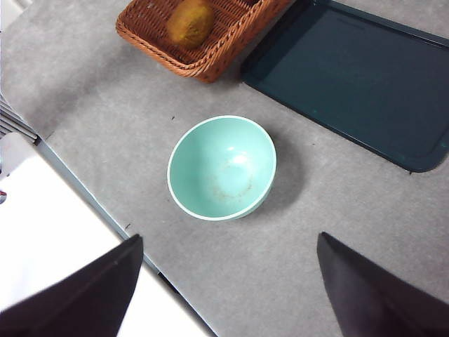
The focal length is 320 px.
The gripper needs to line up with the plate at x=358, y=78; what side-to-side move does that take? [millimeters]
From here, 154 millimeters right.
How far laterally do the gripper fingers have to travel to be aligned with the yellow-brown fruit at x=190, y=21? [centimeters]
Maybe 5.5 centimeters left.
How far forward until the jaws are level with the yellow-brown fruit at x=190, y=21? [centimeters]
Something like 38.2 centimeters.
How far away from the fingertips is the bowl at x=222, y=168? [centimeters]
Around 26.6 centimeters, I'd say.
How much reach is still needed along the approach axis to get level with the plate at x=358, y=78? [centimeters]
29.2 centimeters from the fingertips.
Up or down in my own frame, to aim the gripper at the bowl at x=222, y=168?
The gripper should go down.
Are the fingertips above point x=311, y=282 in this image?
Yes.
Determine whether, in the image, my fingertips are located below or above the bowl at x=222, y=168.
The fingertips appear below the bowl at x=222, y=168 in the image.
